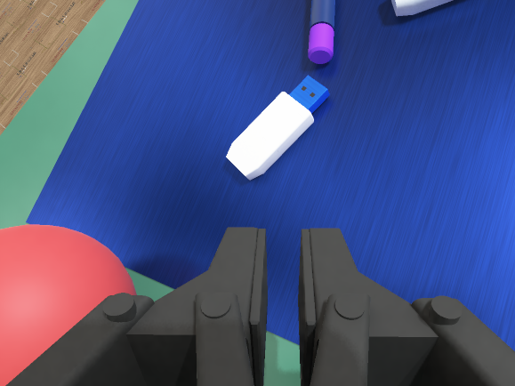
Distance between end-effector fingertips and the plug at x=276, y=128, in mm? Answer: 81 millimetres.
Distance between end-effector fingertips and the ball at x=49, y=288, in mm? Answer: 71 millimetres.
